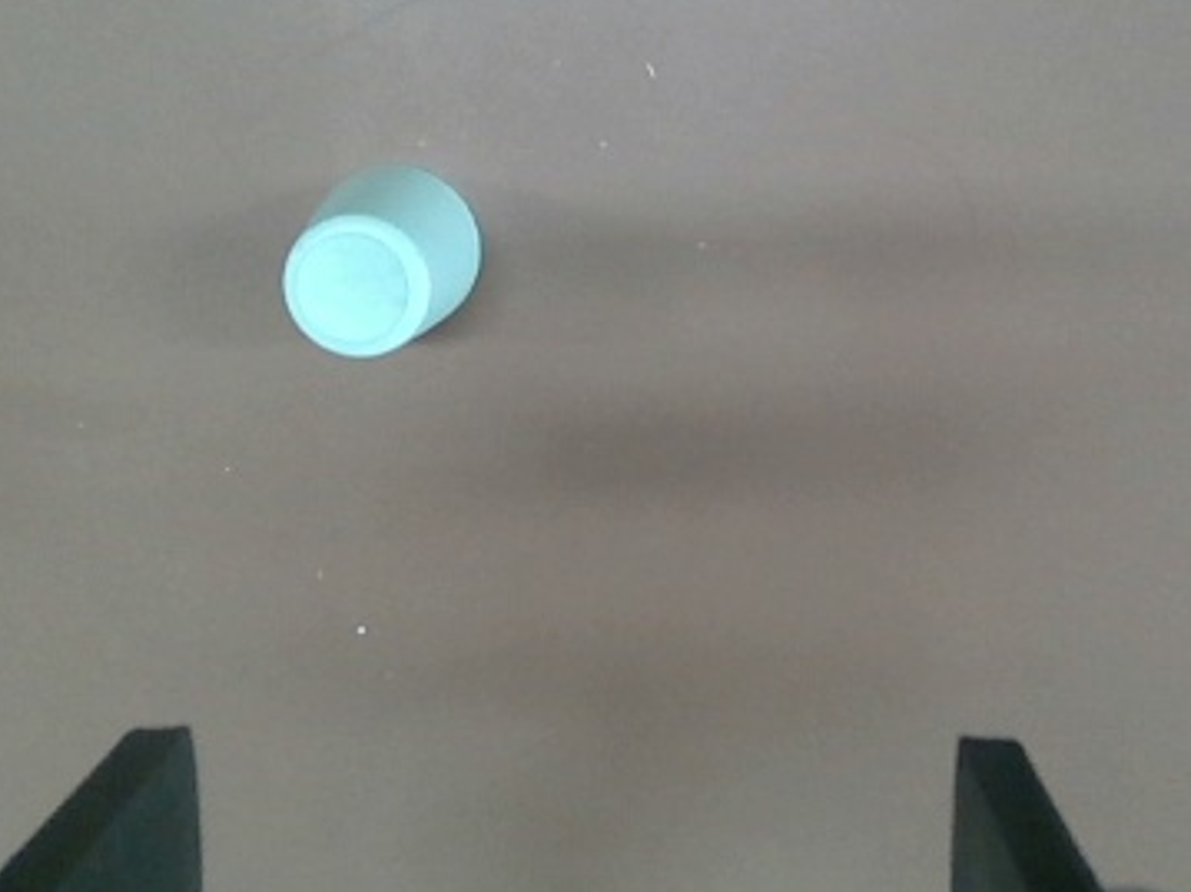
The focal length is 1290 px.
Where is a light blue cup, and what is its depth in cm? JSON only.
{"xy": [383, 263], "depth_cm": 48.5}
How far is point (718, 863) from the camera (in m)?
0.642
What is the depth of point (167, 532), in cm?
60.3
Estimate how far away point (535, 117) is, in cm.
56.0
